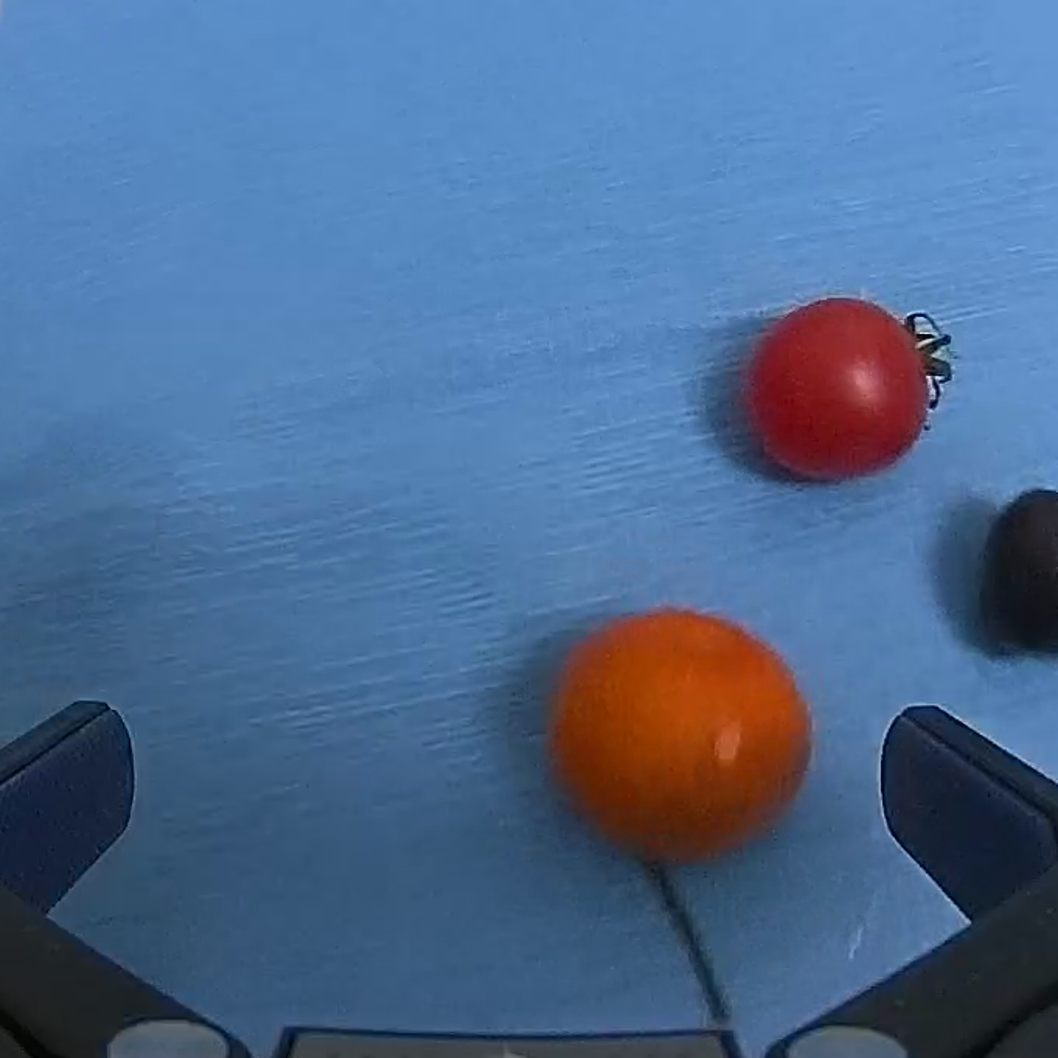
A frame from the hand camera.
The span of the orange fruit from edge to edge is 0.036 m.
The depth of the orange fruit is 0.154 m.
